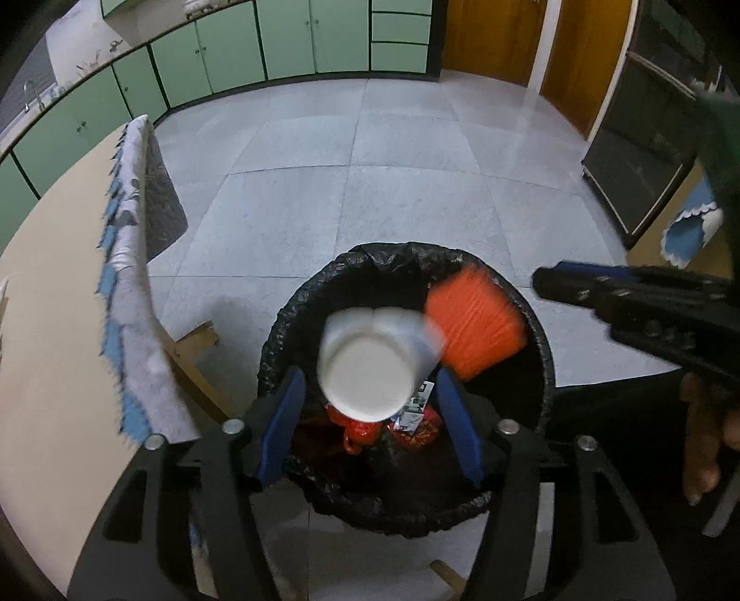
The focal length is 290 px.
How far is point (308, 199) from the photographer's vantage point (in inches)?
32.77

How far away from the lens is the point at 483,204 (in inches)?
32.69

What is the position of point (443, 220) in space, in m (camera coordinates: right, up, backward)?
(0.210, 0.242, -0.789)

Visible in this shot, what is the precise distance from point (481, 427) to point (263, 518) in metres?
0.583

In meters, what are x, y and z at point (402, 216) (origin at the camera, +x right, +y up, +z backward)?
(0.088, 0.250, -0.793)

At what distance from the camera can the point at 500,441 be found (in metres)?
0.069

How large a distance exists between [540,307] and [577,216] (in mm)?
515

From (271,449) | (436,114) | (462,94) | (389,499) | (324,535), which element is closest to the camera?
(271,449)

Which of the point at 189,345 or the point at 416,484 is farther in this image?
the point at 189,345

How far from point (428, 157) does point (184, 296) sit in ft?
3.104

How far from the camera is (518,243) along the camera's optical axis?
0.752m

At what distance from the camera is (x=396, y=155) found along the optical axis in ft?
3.135

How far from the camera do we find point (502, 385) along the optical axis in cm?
35.2

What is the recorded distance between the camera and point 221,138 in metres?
1.108

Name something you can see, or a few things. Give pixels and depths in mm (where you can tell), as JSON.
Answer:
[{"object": "blue-and-white paper cup", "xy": [370, 365]}, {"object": "black-lined trash bin", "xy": [532, 324], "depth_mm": 309}, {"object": "table", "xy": [56, 324]}, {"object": "orange foam net", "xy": [472, 324]}]

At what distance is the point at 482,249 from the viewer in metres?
0.736

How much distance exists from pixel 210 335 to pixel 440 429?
1.672 ft

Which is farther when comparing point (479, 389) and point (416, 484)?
point (479, 389)
